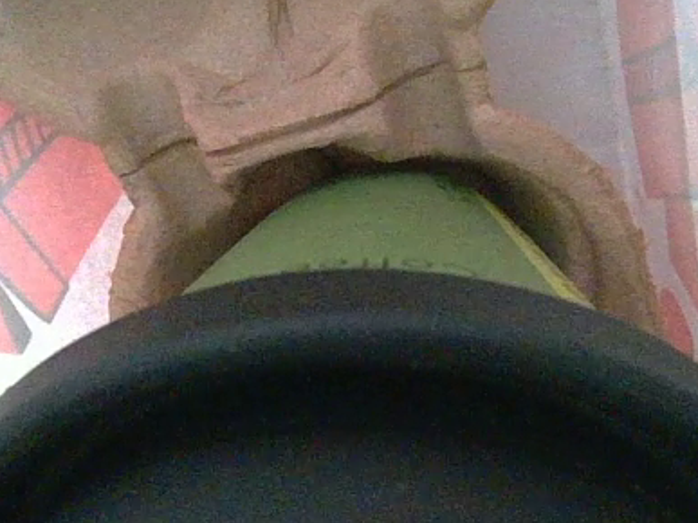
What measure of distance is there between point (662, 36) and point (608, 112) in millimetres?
18

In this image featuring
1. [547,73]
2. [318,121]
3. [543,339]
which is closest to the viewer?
[543,339]

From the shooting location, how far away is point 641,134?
0.16 meters

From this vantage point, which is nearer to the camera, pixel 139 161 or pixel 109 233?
pixel 139 161

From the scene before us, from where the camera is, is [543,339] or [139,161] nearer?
[543,339]

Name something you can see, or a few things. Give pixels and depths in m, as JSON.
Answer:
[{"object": "takeout coffee", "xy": [372, 439], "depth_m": 0.054}]

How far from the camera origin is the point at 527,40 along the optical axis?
153mm

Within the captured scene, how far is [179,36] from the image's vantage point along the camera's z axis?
0.14 metres

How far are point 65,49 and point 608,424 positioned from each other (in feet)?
0.43

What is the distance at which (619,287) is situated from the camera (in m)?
0.14

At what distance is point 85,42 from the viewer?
146 millimetres

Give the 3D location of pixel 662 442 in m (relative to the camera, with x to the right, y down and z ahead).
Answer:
(0.027, 0.015, 0.058)

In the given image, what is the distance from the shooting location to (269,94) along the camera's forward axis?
139mm

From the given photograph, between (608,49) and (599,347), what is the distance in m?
0.12

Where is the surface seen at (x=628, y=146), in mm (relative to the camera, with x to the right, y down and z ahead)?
(62, -25, 158)

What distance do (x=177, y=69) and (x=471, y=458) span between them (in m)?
0.11

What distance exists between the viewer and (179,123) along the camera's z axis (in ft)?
0.47

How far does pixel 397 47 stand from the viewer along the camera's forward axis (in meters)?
0.14
